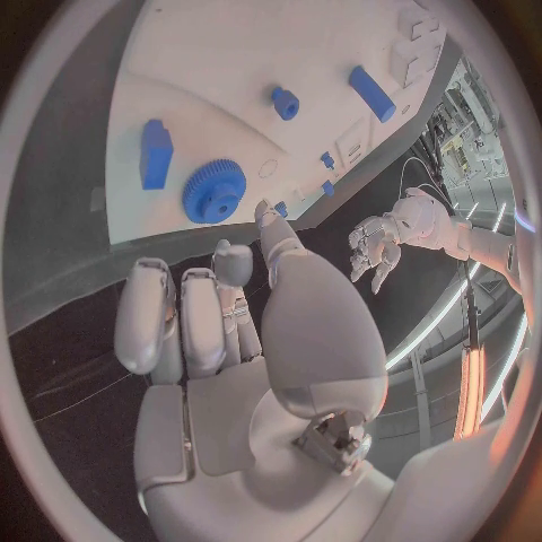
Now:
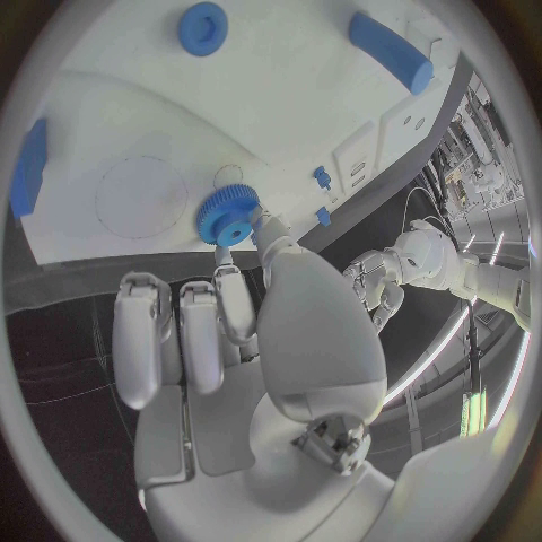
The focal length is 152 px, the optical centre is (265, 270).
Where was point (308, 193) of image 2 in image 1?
[317, 172]
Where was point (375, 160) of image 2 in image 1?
[368, 141]
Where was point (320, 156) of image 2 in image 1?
[325, 145]
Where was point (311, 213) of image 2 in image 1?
[318, 187]
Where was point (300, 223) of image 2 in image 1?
[309, 195]
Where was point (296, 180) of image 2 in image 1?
[308, 163]
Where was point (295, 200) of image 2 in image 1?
[306, 178]
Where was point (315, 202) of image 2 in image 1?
[321, 178]
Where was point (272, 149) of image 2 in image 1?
[298, 149]
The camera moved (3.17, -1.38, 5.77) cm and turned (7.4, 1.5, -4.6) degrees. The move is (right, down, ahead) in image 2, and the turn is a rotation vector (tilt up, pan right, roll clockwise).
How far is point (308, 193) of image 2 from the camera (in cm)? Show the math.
In image 1: (317, 172)
Lens distortion: too large to triangulate
Estimated depth ~ 18.5 cm
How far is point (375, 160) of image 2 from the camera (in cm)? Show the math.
In image 1: (368, 141)
Lens distortion: too large to triangulate
Estimated depth ~ 17.3 cm
